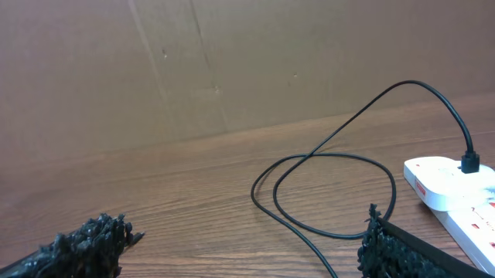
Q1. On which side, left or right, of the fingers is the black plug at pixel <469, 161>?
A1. right

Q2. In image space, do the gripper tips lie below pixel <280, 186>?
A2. yes

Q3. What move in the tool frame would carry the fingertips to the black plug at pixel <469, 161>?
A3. 22.9 cm right; 5.7 cm down; 15.2 cm forward

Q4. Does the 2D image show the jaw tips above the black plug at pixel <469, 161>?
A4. no

